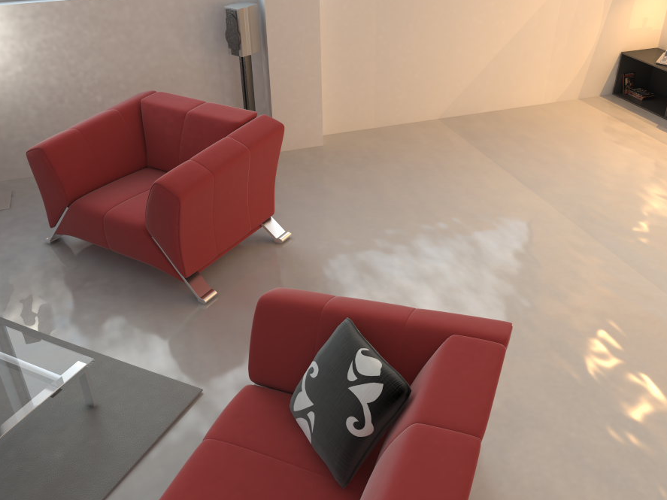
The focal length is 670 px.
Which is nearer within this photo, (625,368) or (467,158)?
(625,368)

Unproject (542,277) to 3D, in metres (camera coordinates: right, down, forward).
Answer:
(1.17, 0.15, 3.73)

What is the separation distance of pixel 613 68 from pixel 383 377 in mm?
5197

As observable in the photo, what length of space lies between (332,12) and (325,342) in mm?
3470

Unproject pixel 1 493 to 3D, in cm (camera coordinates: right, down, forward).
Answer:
(-126, 93, 255)

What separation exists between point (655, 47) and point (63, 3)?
5.09m

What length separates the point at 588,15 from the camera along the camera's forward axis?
5.77m

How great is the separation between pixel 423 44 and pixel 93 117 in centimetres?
273

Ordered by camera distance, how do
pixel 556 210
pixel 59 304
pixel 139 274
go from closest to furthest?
pixel 59 304 < pixel 139 274 < pixel 556 210

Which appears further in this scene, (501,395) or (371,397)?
(501,395)

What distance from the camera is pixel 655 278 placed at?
3.70m

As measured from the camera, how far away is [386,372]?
206 centimetres

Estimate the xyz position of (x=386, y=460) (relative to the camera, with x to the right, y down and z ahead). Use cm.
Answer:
(15, 59, 185)

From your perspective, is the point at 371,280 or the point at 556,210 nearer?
the point at 371,280

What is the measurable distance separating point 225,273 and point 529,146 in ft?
9.14

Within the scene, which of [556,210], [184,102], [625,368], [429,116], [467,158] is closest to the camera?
[625,368]

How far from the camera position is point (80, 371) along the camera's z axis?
271 cm

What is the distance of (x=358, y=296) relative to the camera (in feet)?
11.8

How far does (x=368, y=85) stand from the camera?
17.8 ft

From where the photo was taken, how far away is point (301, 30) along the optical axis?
482 centimetres

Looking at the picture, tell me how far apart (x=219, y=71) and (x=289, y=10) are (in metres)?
0.69

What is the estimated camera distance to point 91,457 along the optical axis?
2687 millimetres

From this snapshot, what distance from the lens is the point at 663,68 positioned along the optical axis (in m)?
5.65
